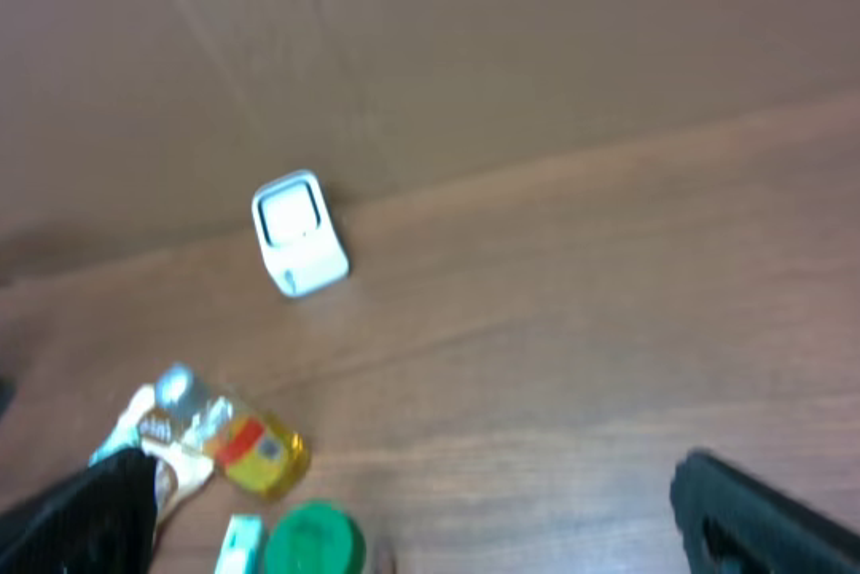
<question>How close are the fingertips to the bottle near <258, 452>, distance-wise?</question>
<answer>About 36.9 centimetres.</answer>
